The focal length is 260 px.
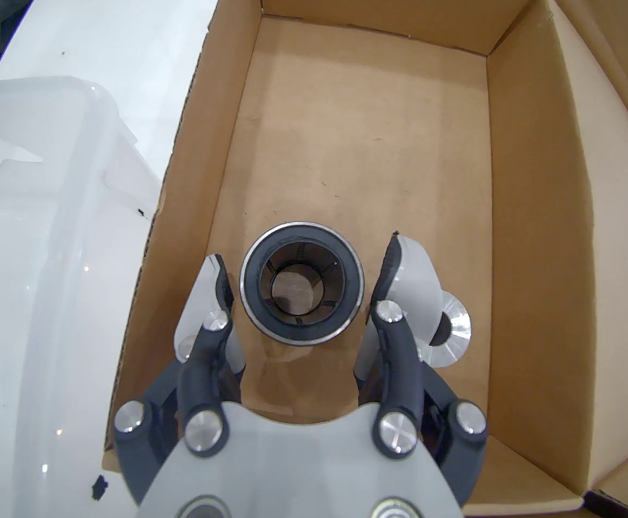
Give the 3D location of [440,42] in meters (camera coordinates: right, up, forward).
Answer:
(0.110, 0.189, 0.214)

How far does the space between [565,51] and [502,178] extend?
0.087m

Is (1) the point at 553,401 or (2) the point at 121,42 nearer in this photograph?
(1) the point at 553,401

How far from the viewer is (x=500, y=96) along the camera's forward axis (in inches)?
7.78

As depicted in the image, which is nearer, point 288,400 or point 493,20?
point 288,400

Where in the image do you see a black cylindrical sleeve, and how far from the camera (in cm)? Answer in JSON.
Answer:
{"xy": [254, 294], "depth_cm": 10.3}

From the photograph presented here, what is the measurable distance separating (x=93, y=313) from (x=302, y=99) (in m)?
0.215

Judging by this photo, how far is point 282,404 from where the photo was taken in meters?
0.163

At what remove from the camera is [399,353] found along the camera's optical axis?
75 millimetres

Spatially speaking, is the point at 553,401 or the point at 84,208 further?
the point at 553,401

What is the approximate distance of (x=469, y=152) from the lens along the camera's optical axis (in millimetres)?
200

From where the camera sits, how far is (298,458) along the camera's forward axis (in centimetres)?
5.4

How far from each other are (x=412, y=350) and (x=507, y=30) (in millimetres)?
280

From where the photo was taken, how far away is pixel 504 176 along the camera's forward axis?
185 millimetres

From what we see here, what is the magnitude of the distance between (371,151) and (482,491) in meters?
0.207

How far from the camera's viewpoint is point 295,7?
0.202 m

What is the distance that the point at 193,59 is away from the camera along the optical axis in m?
0.205

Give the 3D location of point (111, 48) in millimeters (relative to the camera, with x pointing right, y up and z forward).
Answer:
(-175, 180, 204)
